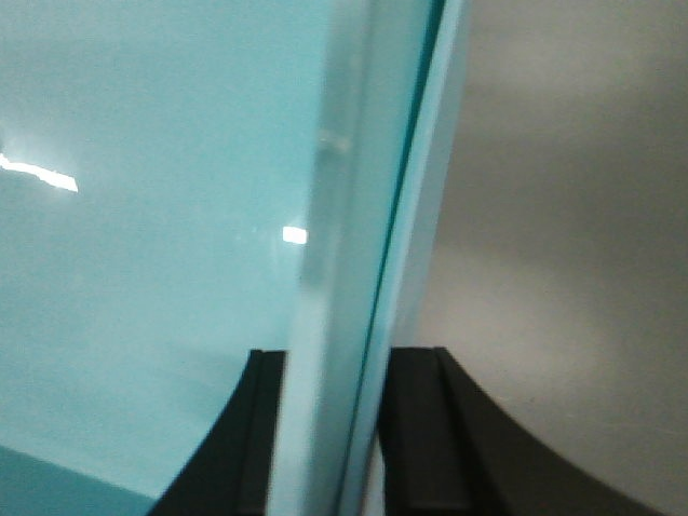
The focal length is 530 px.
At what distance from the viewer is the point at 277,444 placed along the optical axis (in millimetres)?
79

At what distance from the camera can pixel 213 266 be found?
19.0cm

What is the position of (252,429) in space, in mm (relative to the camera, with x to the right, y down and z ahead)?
(-14, 27, 85)

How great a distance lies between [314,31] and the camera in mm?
170

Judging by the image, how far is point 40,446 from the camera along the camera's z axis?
0.216 m

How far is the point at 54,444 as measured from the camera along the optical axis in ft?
0.706

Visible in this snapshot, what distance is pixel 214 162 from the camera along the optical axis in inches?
7.23

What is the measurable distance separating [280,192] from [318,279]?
0.113m

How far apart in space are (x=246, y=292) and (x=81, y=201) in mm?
67

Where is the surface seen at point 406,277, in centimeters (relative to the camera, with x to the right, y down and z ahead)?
(1.3, 0.4, 11.5)

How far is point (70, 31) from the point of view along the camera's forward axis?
0.179 meters

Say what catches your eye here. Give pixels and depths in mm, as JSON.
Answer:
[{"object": "pale blue bin", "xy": [162, 215], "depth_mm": 188}]

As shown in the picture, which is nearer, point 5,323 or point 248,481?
point 248,481

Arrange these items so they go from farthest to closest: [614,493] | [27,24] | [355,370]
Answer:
[27,24] > [355,370] > [614,493]

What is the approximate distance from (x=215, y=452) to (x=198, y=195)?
4.78 inches

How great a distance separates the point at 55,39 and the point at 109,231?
0.223 ft

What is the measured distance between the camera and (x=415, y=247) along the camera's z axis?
13.1 centimetres

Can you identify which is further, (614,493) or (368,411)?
(368,411)
